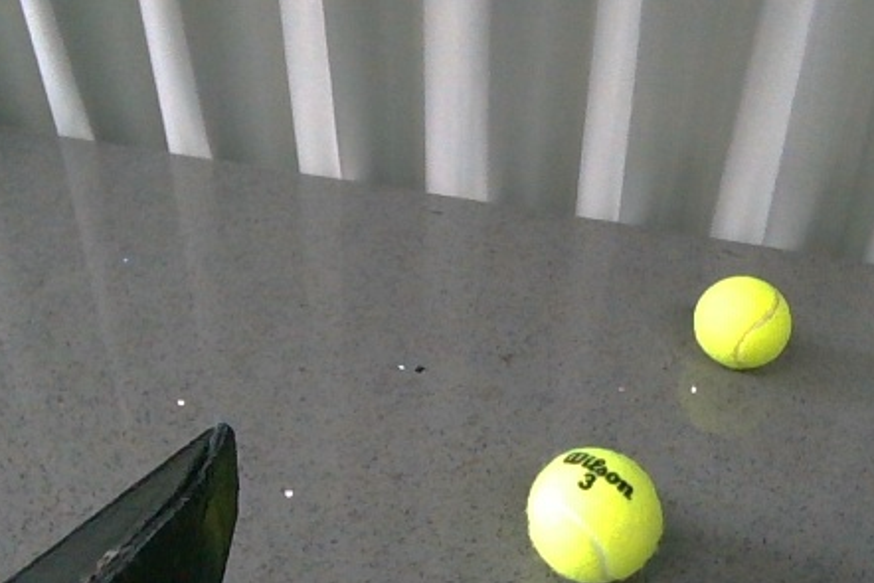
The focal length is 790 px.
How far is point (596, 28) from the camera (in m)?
0.666
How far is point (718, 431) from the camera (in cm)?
50.6
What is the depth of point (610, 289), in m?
0.653
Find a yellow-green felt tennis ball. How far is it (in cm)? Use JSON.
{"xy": [594, 510], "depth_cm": 37.6}
